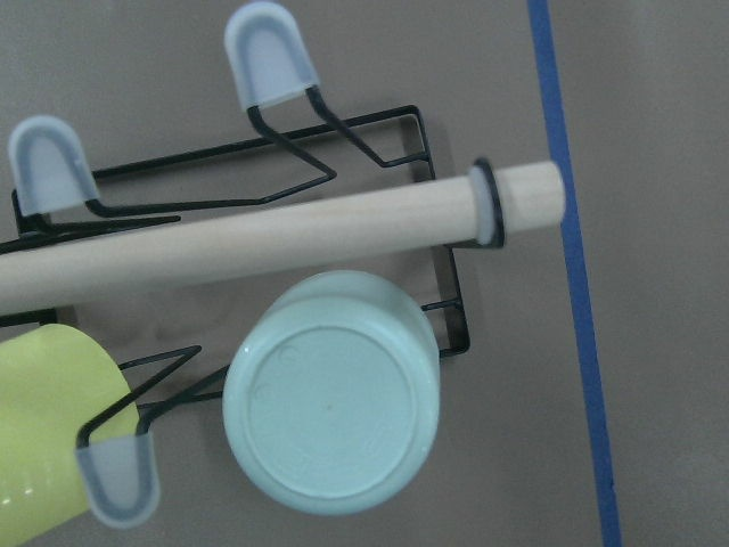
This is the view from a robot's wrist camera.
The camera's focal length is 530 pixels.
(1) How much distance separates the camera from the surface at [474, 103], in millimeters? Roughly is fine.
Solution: 283 millimetres
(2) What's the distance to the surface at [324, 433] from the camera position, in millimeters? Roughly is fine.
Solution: 133 millimetres
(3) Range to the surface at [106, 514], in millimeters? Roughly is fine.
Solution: 139 millimetres
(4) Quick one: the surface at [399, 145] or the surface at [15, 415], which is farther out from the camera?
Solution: The surface at [399, 145]
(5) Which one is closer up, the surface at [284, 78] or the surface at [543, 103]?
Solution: The surface at [284, 78]
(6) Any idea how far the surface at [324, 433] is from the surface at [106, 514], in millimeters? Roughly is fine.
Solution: 63 millimetres
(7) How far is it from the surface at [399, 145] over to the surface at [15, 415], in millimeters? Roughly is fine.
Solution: 210 millimetres
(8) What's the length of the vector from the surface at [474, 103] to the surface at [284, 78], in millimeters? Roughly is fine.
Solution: 180 millimetres
